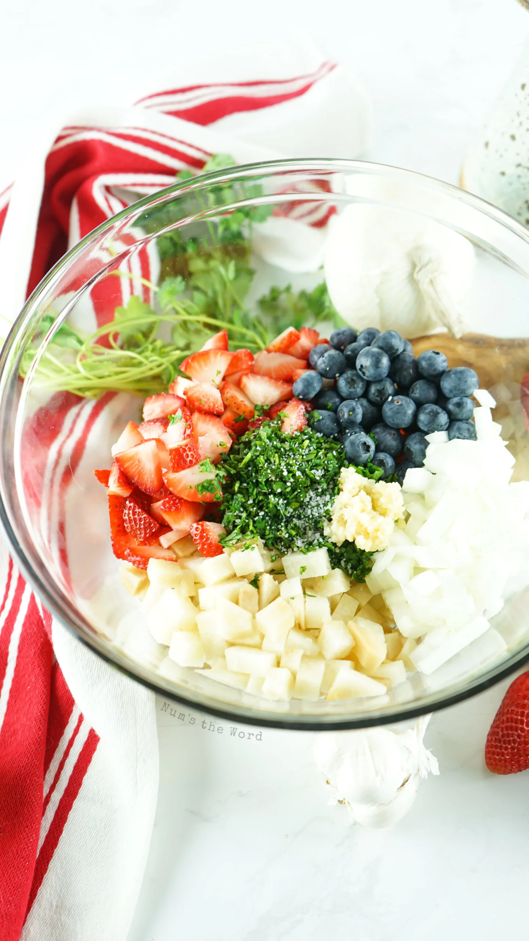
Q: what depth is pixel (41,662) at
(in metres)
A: about 0.459 m
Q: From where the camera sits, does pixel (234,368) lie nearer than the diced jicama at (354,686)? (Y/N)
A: N
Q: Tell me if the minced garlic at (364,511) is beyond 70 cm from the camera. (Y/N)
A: N
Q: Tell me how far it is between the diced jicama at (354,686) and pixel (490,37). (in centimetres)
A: about 42.0 cm
